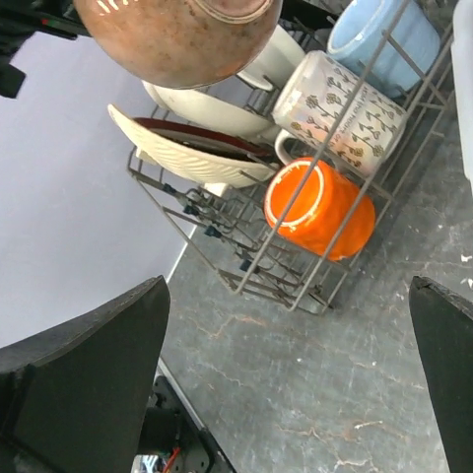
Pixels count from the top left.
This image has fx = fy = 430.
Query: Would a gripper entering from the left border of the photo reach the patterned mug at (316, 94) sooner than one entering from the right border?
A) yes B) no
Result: B
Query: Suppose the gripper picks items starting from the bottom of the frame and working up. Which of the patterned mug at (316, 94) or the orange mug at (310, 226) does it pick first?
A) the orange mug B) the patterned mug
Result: A
